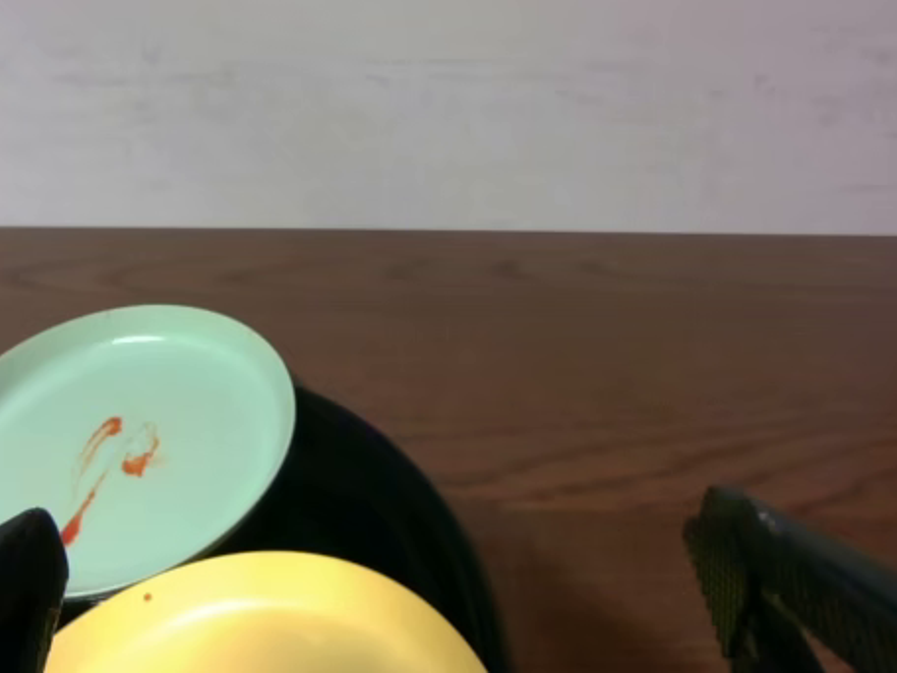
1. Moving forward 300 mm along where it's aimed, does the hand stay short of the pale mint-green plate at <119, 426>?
No.
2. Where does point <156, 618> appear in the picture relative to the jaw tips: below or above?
Below.
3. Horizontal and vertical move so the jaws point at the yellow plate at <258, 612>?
Left: 41 mm, then down: 142 mm.
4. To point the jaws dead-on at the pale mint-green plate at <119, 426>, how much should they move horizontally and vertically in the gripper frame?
Left: 130 mm, then down: 123 mm.
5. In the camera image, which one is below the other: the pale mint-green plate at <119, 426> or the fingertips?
The fingertips.
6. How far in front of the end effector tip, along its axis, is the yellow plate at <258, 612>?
Approx. 110 mm.
